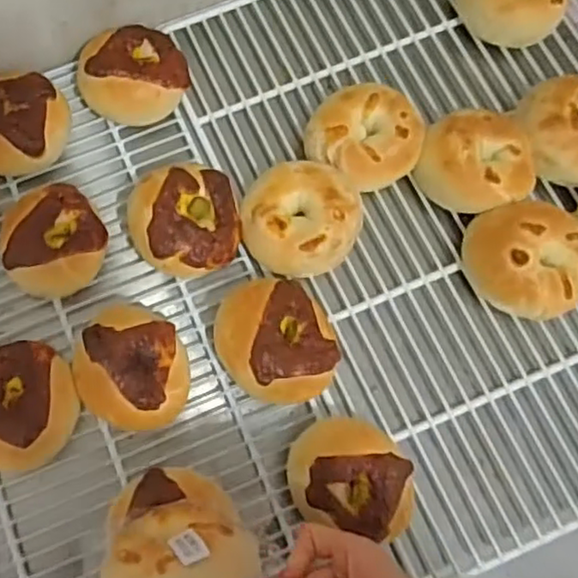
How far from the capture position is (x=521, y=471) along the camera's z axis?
658mm

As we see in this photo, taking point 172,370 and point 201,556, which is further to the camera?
point 172,370

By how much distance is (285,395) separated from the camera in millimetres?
578

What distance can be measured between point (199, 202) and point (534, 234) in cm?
30.2

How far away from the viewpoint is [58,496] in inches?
22.77

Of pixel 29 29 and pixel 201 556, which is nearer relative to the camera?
pixel 201 556

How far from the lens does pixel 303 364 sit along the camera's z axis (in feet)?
1.89

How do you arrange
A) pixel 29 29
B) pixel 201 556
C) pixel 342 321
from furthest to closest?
1. pixel 342 321
2. pixel 29 29
3. pixel 201 556

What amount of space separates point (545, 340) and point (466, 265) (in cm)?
9.9

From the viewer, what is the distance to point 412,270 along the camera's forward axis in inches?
26.44

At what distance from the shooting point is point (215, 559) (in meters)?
0.43

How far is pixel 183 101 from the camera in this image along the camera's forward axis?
650 millimetres

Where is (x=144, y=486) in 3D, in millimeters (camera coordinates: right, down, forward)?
(-124, 165, 536)

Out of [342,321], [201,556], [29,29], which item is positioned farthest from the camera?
[342,321]

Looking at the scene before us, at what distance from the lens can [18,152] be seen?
55.2 cm

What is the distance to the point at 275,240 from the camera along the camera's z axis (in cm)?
60.3

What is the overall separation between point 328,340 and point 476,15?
37.5 cm

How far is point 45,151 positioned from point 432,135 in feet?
1.22

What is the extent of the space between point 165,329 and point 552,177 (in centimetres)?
40.7

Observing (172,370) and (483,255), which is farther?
(483,255)

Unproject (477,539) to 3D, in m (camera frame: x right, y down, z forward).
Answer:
(0.151, 0.215, 0.631)

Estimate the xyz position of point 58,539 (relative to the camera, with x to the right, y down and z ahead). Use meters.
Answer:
(-0.210, 0.227, 0.562)

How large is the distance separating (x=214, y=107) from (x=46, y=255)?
0.24 m
